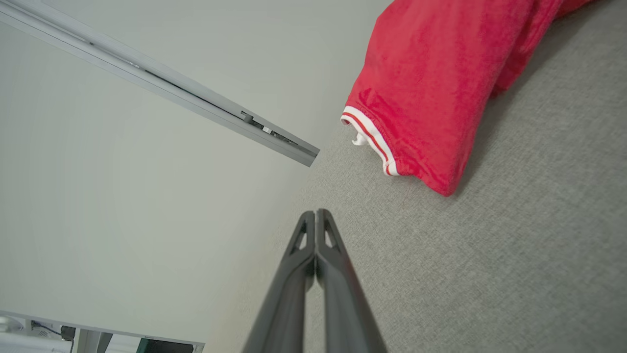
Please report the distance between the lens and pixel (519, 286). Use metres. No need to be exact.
Approx. 0.12 metres.
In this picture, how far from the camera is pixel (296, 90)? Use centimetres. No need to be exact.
Approx. 50 centimetres.
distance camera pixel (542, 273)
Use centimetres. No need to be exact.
Approx. 12 centimetres.
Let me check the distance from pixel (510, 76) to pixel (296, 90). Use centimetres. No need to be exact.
Approx. 39 centimetres.
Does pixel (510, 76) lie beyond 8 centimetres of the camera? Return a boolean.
True
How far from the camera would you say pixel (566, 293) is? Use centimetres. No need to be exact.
Approx. 11 centimetres.
